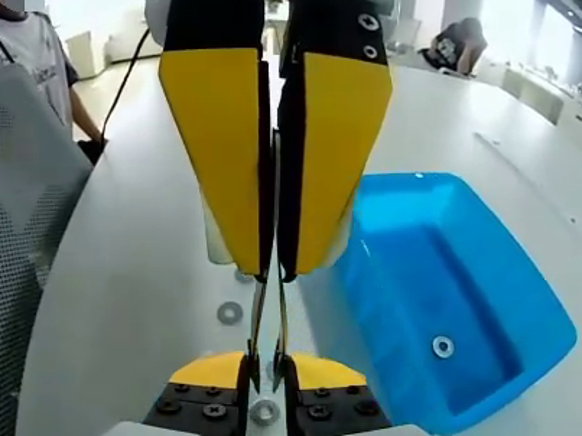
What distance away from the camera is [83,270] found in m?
0.184

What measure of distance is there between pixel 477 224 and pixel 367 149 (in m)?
0.192

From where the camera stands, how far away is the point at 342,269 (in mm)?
193

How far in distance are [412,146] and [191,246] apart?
30.4cm

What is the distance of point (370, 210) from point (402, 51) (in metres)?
3.313

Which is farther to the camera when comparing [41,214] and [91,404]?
[41,214]

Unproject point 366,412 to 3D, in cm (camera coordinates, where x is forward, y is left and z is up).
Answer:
(6.6, -2.0, -5.0)

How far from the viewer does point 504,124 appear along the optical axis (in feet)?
1.752

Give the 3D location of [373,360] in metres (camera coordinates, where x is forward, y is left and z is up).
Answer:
(0.155, -0.047, -0.080)

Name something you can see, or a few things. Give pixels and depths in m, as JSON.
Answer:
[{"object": "washer", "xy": [266, 412], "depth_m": 0.133}]

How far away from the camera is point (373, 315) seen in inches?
6.08

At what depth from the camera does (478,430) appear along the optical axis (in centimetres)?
12.0

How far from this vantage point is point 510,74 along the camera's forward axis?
2.074m

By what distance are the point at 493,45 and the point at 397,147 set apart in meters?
3.796

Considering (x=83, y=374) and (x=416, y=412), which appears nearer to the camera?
(x=416, y=412)

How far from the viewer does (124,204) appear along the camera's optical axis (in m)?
0.244

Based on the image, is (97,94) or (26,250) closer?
(26,250)

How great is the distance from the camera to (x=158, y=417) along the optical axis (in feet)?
0.194
